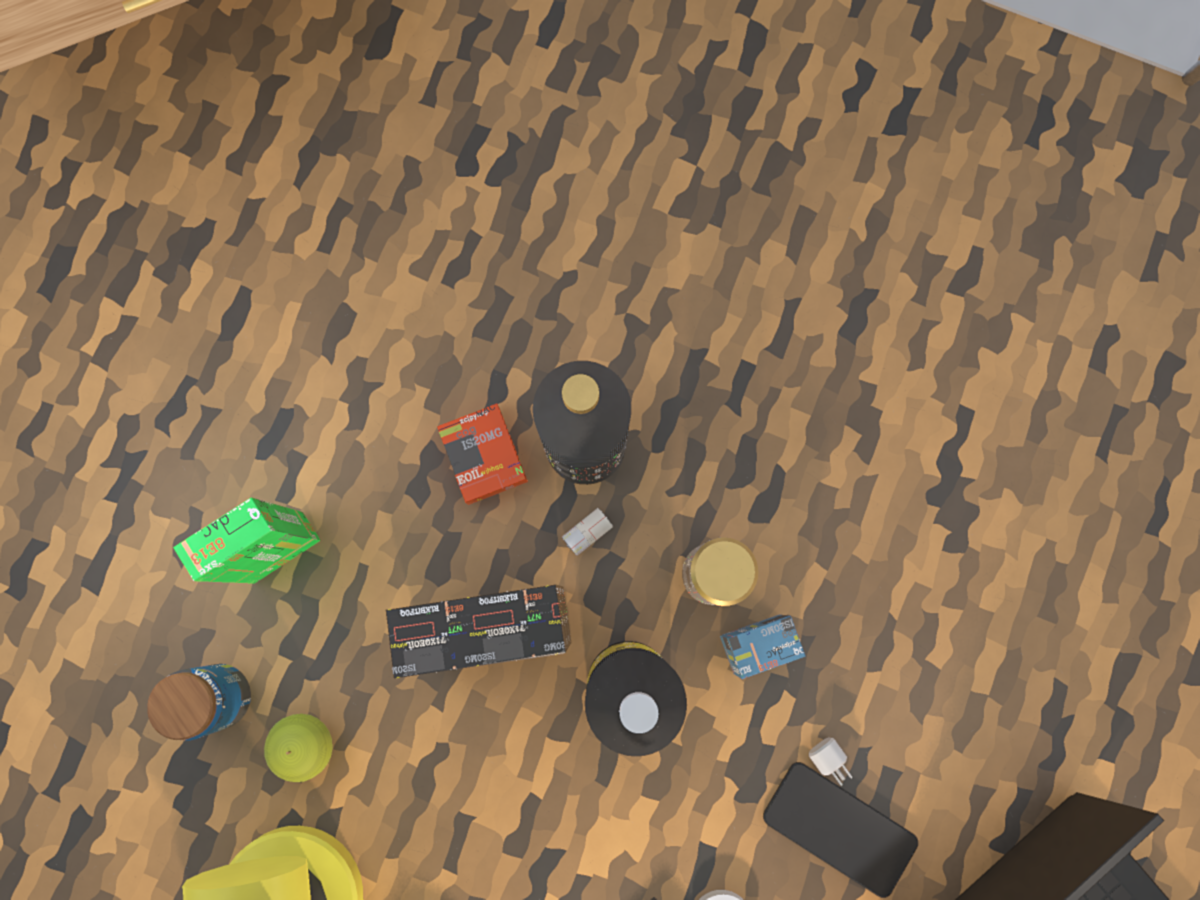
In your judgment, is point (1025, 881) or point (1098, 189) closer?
point (1025, 881)

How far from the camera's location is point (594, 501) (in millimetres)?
1190

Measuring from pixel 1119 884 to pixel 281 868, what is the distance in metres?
0.840

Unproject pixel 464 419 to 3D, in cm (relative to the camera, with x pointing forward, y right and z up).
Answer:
(117.4, -14.6, 3.3)

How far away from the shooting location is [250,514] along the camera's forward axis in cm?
100.9

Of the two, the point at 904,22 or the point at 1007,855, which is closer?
the point at 1007,855

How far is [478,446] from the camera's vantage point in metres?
1.170

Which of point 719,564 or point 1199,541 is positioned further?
point 1199,541

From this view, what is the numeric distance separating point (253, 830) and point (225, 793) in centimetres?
4.9

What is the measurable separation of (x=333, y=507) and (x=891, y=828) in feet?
2.240

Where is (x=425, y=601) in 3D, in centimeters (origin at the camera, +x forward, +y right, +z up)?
(117.6, -18.8, -16.3)

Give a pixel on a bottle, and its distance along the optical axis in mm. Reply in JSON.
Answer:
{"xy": [583, 420], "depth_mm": 918}

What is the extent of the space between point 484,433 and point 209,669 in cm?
36.7

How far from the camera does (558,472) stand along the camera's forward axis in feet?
3.834

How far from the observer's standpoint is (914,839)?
1135mm

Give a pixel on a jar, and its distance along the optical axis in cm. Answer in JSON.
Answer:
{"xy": [198, 701], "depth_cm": 104.9}

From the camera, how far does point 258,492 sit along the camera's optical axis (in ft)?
3.909

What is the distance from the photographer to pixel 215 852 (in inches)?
44.92

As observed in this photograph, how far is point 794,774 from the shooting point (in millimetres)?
1144
